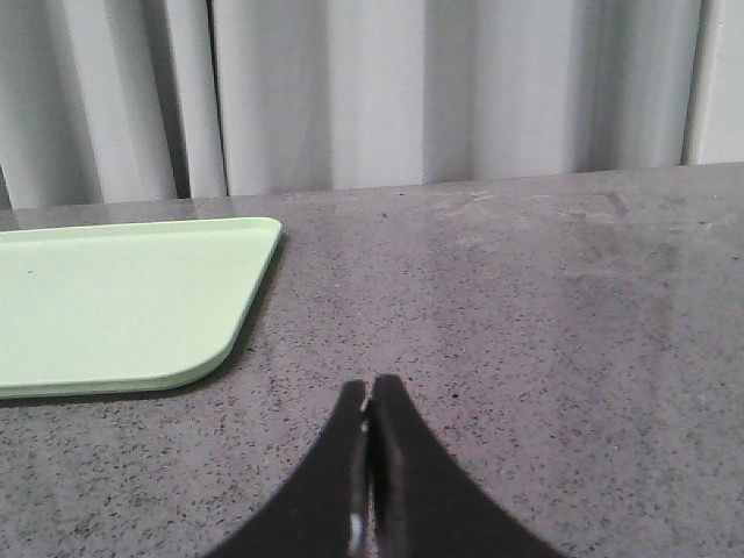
How far the fingers are from the tray located at (105, 302)?
a. 137 cm
b. 35 cm
c. 69 cm
Answer: b
